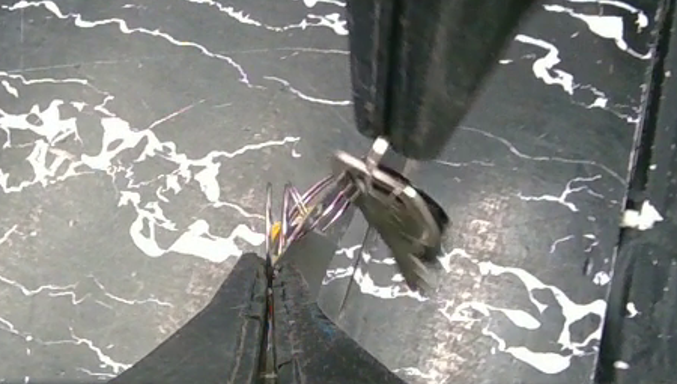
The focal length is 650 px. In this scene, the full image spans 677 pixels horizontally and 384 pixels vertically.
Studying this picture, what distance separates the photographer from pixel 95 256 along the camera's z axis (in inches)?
11.33

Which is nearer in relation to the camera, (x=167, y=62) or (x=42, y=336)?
(x=42, y=336)

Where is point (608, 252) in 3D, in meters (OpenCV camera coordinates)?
(0.124, 0.028, 0.312)

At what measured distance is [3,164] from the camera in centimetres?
29.8

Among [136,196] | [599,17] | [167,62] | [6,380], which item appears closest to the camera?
[6,380]

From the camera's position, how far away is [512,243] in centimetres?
30.9

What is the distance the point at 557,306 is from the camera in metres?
0.30

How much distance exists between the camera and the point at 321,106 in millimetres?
323

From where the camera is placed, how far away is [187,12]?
13.15 inches

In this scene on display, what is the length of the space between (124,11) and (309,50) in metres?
0.10

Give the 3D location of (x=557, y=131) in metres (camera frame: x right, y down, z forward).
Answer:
(0.106, -0.030, 0.330)

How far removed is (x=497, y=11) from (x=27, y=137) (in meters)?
0.27

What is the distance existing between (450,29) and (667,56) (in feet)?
1.01

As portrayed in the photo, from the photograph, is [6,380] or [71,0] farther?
[71,0]

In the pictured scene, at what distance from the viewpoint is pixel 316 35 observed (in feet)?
1.10

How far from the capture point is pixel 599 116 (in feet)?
1.10

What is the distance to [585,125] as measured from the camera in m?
0.33

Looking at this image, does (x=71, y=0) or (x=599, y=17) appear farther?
(x=599, y=17)

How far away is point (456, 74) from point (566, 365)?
22.9 cm

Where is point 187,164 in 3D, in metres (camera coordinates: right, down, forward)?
(-0.073, -0.013, 0.306)

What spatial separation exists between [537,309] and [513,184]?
59mm

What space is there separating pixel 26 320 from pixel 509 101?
0.25 m

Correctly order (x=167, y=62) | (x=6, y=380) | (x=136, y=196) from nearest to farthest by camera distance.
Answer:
(x=6, y=380)
(x=136, y=196)
(x=167, y=62)
